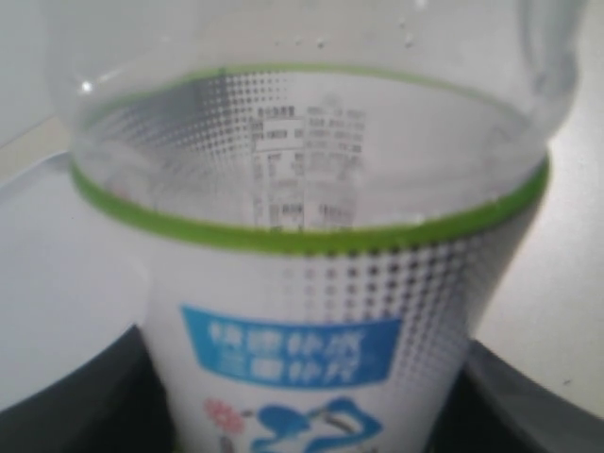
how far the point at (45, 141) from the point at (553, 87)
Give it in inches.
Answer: 18.4 in
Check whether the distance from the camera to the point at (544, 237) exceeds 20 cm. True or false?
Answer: true
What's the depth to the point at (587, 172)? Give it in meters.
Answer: 0.294 m
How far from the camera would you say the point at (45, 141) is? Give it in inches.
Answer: 18.2 in
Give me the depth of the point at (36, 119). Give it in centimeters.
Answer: 49.7 cm
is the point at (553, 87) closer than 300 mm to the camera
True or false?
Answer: false
